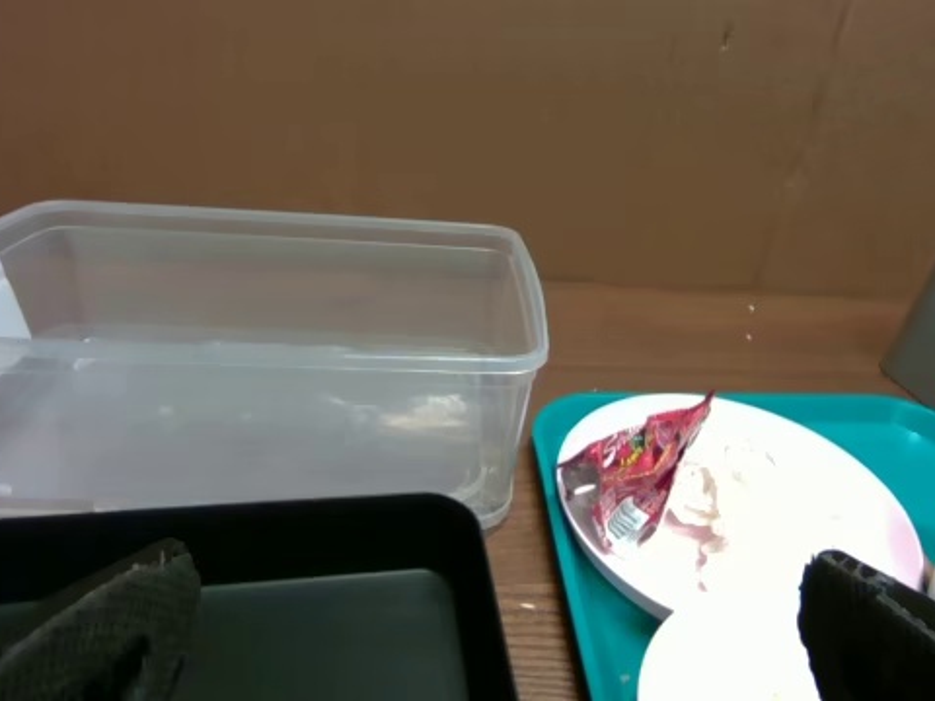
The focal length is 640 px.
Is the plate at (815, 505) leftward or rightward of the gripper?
right
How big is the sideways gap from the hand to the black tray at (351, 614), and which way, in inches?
left: 2.6 inches
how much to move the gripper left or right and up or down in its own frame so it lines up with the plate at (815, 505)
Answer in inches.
right: 7.0 inches; down: 6.5 inches
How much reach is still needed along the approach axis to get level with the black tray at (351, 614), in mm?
128 millimetres
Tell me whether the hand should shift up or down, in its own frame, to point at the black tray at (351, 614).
down
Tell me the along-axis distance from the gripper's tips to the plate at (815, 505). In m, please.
0.215 metres
